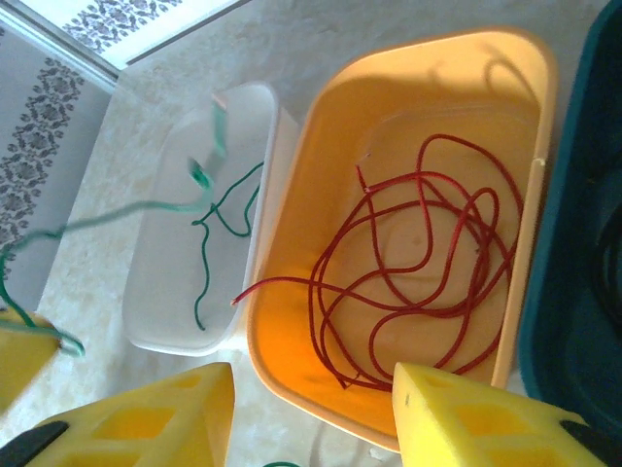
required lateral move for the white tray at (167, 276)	Left.
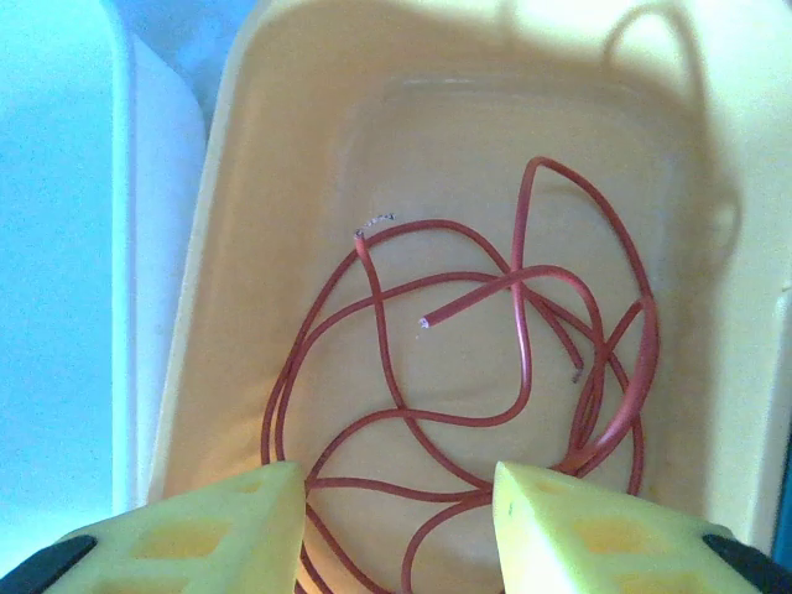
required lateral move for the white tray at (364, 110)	Left.
